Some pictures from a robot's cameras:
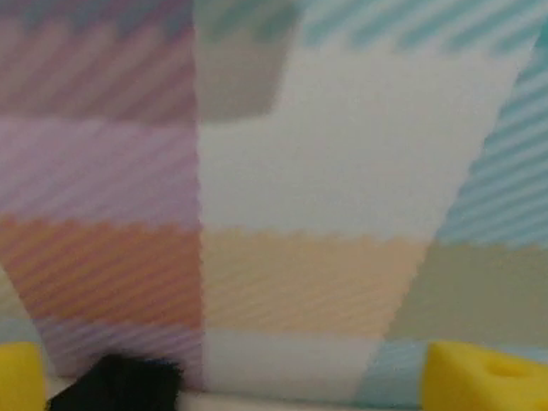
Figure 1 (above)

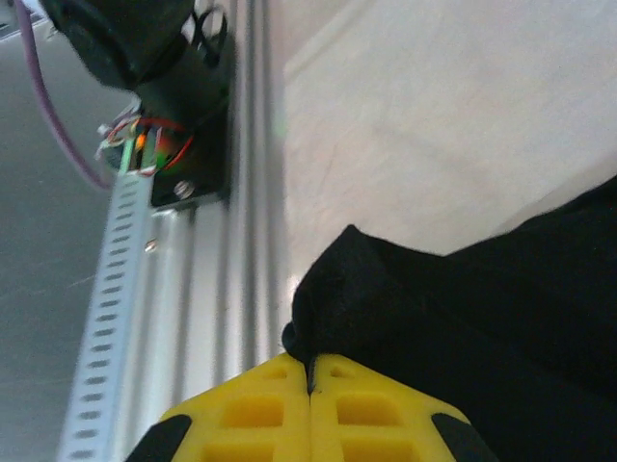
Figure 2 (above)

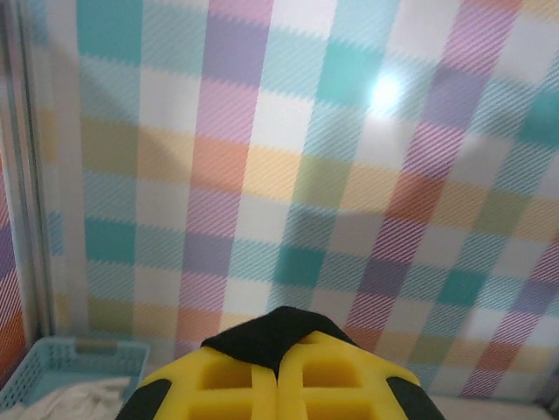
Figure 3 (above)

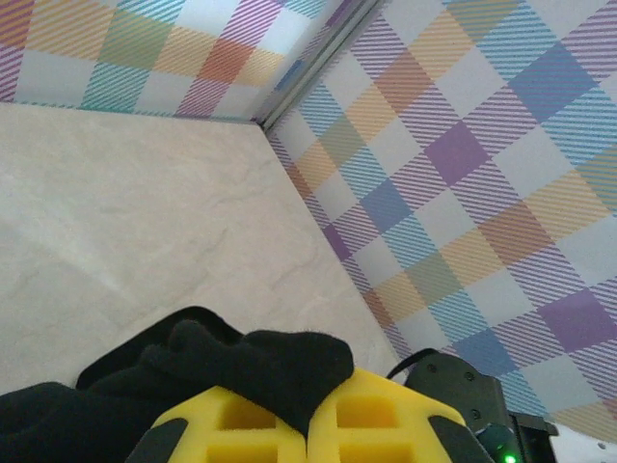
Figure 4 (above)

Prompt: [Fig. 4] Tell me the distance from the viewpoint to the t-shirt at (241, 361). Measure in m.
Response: ~0.079 m

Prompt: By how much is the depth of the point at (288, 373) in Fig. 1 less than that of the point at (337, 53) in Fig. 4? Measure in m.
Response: 0.473 m

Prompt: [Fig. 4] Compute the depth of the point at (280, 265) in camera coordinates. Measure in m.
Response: ~0.674 m

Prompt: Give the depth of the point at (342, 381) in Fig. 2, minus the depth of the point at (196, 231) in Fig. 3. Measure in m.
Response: -0.539 m

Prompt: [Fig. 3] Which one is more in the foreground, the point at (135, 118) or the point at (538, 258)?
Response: the point at (135, 118)

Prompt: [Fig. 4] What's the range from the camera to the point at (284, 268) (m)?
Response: ~0.677 m

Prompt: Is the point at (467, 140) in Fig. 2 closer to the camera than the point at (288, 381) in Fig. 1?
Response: yep

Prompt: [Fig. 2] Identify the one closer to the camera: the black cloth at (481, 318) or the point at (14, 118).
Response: the black cloth at (481, 318)

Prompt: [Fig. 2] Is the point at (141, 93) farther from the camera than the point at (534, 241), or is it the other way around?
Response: the point at (141, 93)

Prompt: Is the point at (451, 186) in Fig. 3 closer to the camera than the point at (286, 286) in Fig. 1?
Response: nope

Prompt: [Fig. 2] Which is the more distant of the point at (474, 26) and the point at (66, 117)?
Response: the point at (66, 117)

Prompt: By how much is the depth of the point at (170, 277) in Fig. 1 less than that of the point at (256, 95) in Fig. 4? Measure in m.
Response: 0.587 m

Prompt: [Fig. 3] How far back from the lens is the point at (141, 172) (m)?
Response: ~0.562 m

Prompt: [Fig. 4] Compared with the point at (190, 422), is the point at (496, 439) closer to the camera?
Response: nope

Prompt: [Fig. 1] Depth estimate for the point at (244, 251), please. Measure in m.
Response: ~0.221 m

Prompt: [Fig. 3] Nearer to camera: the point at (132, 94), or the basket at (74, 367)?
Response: the point at (132, 94)

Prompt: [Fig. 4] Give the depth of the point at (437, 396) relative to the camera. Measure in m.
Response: ~0.252 m

